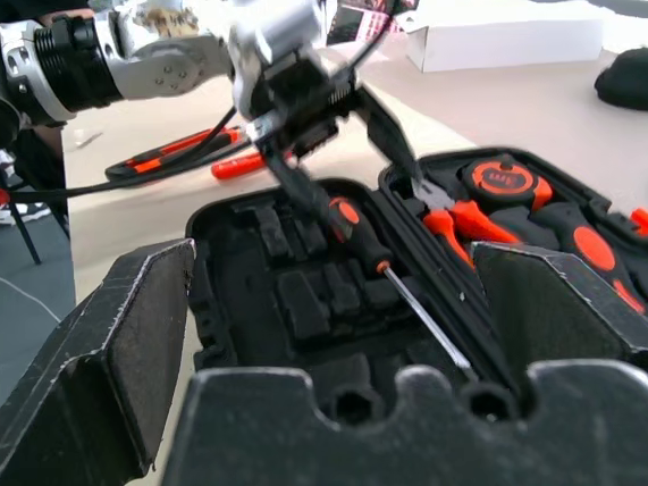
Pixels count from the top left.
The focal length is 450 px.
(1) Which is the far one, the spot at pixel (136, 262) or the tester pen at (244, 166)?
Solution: the tester pen at (244, 166)
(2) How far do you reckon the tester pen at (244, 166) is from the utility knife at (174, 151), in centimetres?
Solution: roughly 7.8 centimetres
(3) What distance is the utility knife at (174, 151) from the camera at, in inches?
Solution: roughly 17.2 inches
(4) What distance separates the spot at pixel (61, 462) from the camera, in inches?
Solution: roughly 2.1 inches
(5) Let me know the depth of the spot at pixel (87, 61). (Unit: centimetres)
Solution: roughly 28.8 centimetres
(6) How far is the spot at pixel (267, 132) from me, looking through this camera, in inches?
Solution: roughly 11.4 inches
